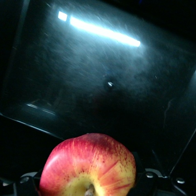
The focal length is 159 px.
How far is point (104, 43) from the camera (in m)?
0.221
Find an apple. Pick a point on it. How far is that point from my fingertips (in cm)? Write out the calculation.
Where the fingertips would meet: pixel (96, 159), depth ≈ 16.4 cm
Apple: pixel (87, 165), depth ≈ 10.7 cm
Ahead = object depth - fingertip depth = 10.7 - 16.4 = -5.7 cm
Right of the fingertips ≈ -0.2 cm
Down from the fingertips ≈ -1.8 cm
Straight-line distance = √(ahead² + right² + down²) = √((-5.7)² + (-0.2)² + (-1.8)²) = 6.0 cm
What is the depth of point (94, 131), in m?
0.250
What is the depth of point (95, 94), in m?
0.237
